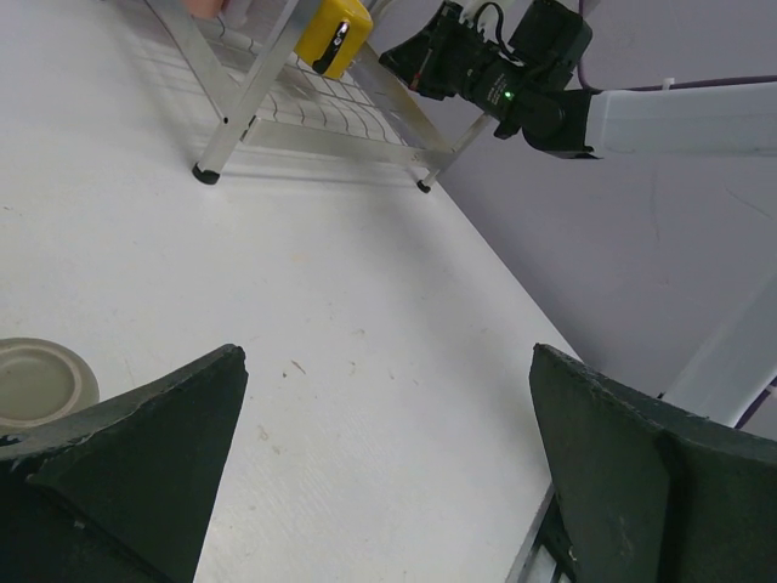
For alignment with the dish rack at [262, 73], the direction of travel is left.
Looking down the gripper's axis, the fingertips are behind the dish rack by 293 mm.
